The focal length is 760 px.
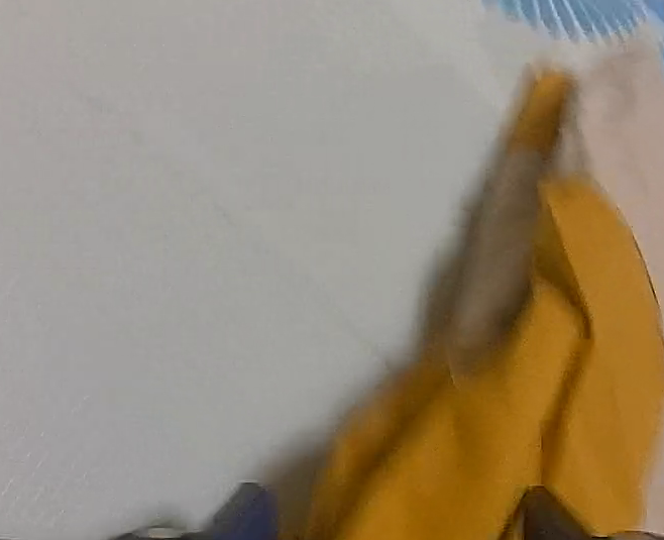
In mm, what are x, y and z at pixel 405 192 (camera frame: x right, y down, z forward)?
(28, -30, 287)

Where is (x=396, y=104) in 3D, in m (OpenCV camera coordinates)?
(0.025, -0.068, 0.303)

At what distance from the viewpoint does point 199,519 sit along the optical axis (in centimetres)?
20.8

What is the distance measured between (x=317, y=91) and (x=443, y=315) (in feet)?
0.32

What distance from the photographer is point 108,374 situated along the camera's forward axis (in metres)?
0.21

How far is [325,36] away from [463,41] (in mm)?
77

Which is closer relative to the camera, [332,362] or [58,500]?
[58,500]

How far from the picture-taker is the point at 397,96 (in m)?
0.30

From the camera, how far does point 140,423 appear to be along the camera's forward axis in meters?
0.21

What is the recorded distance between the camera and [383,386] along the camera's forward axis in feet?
0.82

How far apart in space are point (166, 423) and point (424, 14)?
0.22 metres

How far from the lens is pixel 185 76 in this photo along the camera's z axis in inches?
10.26

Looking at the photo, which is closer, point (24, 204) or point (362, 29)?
point (24, 204)

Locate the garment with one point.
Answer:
[524,411]

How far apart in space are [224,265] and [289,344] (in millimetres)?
33

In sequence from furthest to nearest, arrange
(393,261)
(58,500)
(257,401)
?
(393,261) > (257,401) > (58,500)

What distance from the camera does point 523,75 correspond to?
1.154ft

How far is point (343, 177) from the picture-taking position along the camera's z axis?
27.6 centimetres
